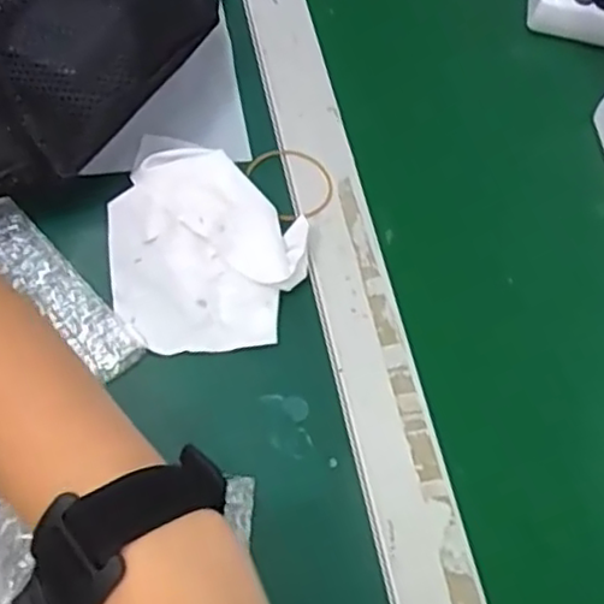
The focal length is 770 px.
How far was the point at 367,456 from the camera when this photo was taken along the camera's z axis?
37.4 centimetres

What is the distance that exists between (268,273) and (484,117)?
26.3 centimetres

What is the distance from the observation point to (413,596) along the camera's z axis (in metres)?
0.348

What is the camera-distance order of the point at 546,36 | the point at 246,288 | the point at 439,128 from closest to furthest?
the point at 246,288 → the point at 546,36 → the point at 439,128

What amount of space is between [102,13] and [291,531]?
0.904ft

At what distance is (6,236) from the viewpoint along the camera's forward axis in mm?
386

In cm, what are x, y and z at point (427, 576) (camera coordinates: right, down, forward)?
(5.2, 11.8, 35.1)

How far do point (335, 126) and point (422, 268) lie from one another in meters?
0.182

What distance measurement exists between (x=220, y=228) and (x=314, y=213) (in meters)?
0.058

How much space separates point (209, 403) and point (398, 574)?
4.43 inches

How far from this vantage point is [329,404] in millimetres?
384

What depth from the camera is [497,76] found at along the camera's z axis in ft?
1.840

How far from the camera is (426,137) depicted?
2.009ft

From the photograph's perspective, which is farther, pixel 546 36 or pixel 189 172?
pixel 546 36

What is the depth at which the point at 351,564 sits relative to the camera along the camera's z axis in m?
0.350

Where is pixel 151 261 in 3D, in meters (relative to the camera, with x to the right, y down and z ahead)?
(-0.081, -0.022, 0.402)

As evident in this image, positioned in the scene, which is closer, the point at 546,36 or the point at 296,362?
the point at 296,362

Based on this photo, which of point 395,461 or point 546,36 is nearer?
point 395,461

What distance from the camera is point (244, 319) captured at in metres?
0.393

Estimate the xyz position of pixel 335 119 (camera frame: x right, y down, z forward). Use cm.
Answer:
(1.9, -11.1, 46.2)

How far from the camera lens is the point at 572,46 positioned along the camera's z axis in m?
0.534

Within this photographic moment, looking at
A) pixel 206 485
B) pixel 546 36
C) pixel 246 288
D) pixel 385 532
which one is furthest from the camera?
pixel 546 36

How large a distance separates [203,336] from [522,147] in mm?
301
